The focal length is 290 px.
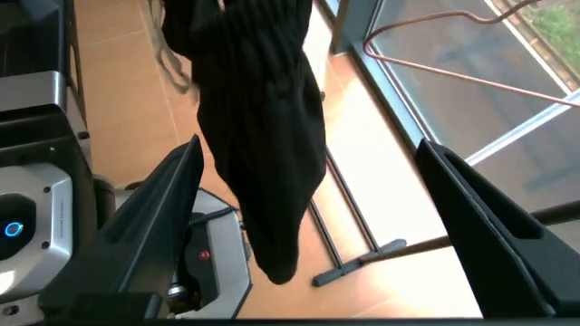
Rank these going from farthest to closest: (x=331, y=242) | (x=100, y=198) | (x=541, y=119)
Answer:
(x=331, y=242) → (x=541, y=119) → (x=100, y=198)

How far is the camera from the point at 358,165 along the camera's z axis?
1.319 meters

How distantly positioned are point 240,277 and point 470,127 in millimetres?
986

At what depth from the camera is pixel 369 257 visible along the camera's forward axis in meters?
1.116

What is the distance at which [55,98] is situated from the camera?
0.354 m

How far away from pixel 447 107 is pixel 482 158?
242mm

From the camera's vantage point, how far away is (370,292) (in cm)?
113.2

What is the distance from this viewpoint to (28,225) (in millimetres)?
304

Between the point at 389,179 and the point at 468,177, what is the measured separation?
1243 mm

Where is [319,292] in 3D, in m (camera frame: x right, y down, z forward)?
(0.125, 0.500, 1.126)

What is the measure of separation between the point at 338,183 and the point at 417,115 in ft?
1.633

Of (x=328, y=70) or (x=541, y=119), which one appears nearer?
(x=541, y=119)

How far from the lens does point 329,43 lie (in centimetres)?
155.7

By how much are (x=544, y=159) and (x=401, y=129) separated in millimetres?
571

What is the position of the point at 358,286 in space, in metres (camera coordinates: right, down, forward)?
(0.279, 0.485, 1.140)

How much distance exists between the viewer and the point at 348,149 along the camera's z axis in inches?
52.84

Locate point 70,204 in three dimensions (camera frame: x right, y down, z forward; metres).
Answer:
(-0.250, 0.048, 0.335)

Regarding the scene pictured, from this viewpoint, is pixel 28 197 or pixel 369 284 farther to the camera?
pixel 369 284

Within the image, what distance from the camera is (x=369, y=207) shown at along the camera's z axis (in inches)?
49.32

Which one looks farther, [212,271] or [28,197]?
[212,271]

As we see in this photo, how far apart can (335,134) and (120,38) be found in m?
1.220

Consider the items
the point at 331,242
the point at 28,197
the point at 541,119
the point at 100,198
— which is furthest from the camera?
the point at 331,242

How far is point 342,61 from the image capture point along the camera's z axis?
4.984 feet
